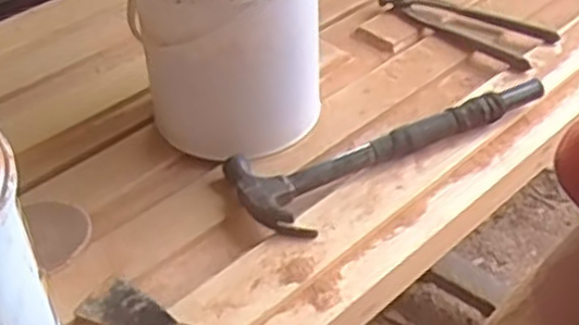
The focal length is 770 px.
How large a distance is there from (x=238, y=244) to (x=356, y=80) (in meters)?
0.273

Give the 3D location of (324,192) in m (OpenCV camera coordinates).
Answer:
(0.033, 0.028, 0.719)

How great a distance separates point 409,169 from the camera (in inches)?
29.31

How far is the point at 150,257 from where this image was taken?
0.667 meters

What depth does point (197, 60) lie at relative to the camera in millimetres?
691

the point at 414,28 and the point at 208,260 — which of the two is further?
the point at 414,28

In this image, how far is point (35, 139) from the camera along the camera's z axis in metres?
0.797

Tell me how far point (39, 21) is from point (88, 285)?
46.9 centimetres

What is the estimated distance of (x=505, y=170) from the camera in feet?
2.514

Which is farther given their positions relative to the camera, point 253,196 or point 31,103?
point 31,103

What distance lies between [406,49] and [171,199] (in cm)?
36.2

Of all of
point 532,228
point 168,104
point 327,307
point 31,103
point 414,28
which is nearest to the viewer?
point 327,307

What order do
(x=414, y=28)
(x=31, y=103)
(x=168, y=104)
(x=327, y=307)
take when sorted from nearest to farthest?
(x=327, y=307), (x=168, y=104), (x=31, y=103), (x=414, y=28)

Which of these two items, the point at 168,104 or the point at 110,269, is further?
the point at 168,104

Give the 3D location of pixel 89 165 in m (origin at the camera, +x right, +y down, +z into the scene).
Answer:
(-0.197, 0.003, 0.755)

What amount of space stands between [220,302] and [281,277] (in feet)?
0.186

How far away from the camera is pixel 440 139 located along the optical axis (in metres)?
0.766

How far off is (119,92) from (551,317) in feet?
1.934

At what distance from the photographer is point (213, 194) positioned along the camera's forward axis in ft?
2.374

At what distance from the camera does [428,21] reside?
3.154 feet

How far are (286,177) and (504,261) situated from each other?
46.32 inches

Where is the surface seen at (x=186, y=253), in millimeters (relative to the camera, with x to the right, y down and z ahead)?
(-90, 79, 673)

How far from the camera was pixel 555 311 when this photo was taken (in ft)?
1.326
